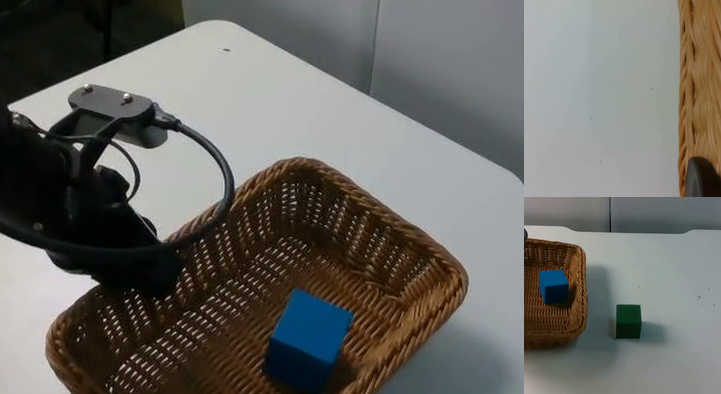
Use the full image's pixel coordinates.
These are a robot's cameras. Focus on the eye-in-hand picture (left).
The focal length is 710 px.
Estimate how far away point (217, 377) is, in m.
0.57
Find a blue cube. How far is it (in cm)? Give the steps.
Pixel: (309, 338)
Edge pixels: (287, 385), (325, 301)
Size in the image = sqrt((325 - 287)^2 + (385 - 301)^2) = 92 px
Actual size ≈ 7.3 cm
Distance from the camera = focal length * actual size / size in the image = 710 * 7.3 / 92 = 56.3 cm
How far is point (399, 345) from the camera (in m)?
0.52
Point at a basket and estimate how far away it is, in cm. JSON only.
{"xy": [395, 245], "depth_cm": 61.3}
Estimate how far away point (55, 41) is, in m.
2.43
